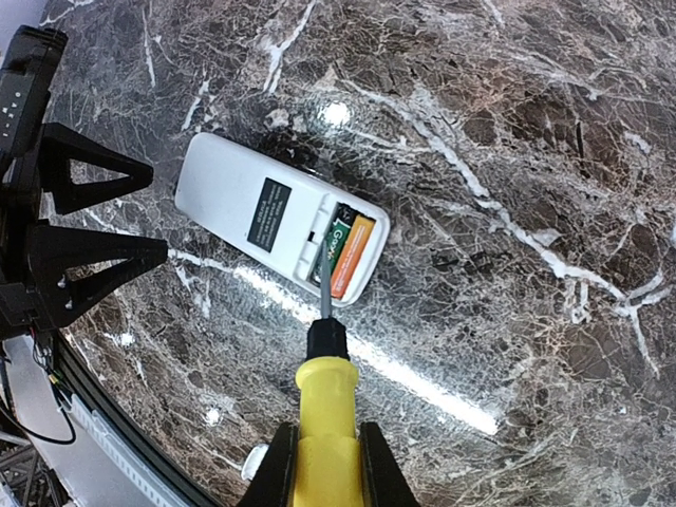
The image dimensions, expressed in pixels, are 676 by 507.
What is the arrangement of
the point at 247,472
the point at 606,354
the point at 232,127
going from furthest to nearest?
the point at 247,472 > the point at 232,127 > the point at 606,354

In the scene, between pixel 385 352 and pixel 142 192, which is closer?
pixel 385 352

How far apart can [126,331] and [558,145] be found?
352mm

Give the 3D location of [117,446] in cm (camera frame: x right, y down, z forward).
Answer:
(-25.4, 23.2, 34.5)

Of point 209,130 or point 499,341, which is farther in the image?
point 209,130

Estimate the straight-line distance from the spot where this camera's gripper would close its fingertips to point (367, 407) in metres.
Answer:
0.116

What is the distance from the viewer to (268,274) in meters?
0.215

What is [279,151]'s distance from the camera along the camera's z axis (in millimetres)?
200

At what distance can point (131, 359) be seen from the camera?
0.298 m

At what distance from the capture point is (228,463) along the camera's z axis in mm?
264

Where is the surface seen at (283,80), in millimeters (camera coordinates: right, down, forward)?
(-26, -100, 192)

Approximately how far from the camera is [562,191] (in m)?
0.142

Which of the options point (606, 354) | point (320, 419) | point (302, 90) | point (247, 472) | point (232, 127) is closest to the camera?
point (320, 419)

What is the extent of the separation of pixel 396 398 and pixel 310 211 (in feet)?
0.376

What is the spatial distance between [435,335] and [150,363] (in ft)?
0.800

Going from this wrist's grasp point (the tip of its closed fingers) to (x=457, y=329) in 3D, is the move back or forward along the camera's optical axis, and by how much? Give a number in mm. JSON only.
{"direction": "forward", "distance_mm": 79}

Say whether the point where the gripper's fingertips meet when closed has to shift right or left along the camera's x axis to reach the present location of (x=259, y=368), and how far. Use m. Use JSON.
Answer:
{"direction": "left", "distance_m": 0.046}

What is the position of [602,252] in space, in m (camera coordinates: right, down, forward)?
(0.130, -0.001, 0.137)

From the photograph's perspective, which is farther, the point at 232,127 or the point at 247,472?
the point at 247,472

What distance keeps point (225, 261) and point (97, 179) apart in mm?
173

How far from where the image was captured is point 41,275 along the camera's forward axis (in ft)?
0.430

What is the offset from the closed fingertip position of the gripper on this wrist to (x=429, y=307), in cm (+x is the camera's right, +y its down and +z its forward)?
(5.1, -2.5, 8.4)

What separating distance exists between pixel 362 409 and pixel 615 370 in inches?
5.73

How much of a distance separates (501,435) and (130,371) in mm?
318

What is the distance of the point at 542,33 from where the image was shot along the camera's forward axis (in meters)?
0.132

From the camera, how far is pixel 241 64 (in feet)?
0.664

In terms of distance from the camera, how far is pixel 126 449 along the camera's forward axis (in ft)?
1.107
